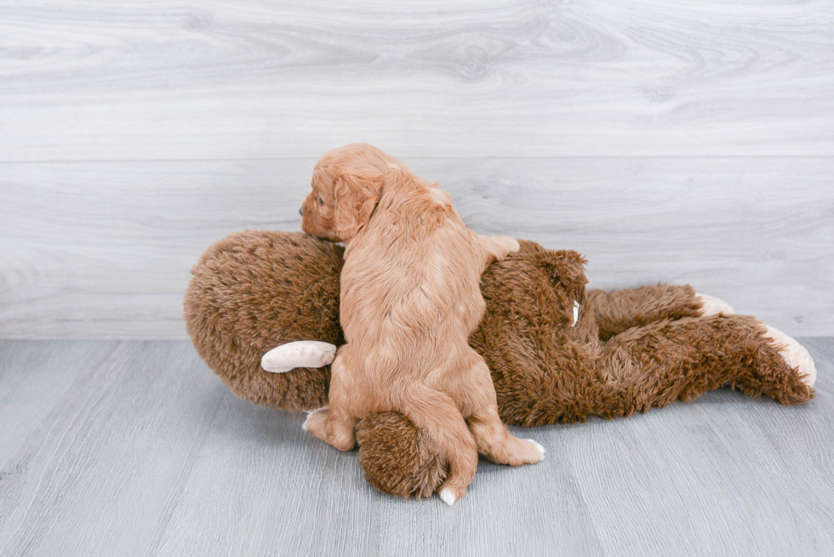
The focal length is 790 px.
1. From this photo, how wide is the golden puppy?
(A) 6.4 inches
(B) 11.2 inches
A
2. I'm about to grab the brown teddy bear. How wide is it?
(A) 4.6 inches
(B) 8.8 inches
B
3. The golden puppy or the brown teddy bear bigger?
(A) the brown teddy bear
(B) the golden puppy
A
